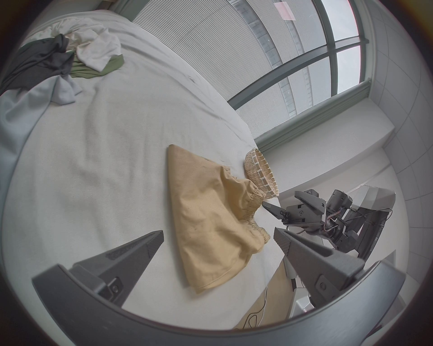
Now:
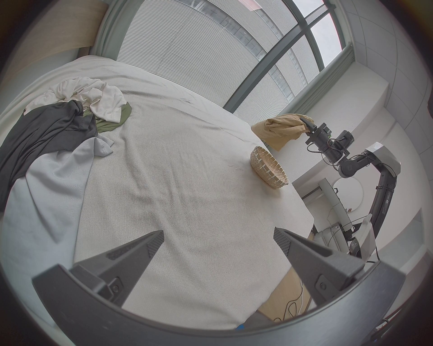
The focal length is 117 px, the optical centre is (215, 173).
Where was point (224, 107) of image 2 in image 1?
[228, 101]
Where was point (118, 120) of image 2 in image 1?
[101, 69]
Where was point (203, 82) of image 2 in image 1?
[214, 69]
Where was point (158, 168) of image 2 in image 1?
[126, 137]
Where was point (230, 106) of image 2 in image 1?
[233, 103]
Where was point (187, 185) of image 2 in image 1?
[159, 170]
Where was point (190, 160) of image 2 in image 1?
[174, 139]
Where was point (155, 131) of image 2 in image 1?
[141, 93]
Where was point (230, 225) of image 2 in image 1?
hidden
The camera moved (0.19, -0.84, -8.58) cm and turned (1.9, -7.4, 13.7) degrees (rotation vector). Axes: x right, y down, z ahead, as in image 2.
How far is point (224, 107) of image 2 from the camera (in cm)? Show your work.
Match in image 1: (228, 101)
Lens distortion: too large to triangulate
Depth by eye ≈ 139.2 cm
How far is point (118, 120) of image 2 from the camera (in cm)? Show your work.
Match in image 1: (101, 69)
Lens distortion: too large to triangulate
Depth by eye ≈ 25.0 cm
